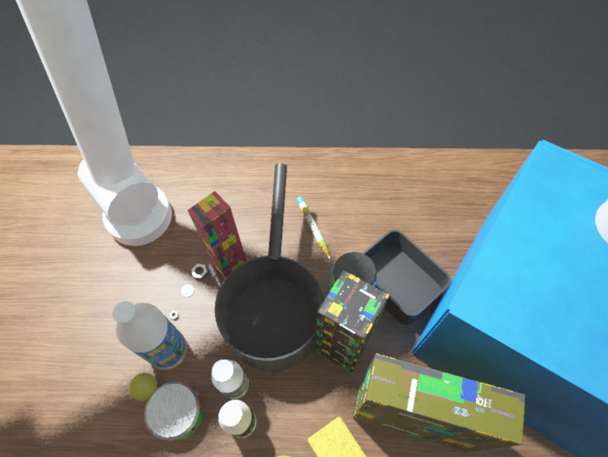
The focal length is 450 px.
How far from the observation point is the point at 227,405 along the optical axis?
607 mm

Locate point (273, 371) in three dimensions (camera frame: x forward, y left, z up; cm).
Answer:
(73.4, 5.0, -23.6)

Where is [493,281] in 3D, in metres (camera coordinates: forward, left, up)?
(0.569, -0.238, -0.067)

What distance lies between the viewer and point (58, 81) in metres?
0.565

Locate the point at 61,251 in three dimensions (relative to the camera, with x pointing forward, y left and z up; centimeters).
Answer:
(84.8, 46.4, -4.4)

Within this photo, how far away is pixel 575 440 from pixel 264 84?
1779 millimetres

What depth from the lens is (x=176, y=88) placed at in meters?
2.030

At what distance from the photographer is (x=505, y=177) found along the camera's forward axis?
3.001 feet

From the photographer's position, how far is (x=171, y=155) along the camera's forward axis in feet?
3.134

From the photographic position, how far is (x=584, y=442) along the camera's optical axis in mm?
614

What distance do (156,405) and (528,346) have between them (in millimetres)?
530

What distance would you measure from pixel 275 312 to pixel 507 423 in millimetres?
399

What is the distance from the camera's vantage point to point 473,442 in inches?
22.69

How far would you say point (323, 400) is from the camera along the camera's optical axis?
712mm

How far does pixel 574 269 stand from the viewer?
22.64 inches
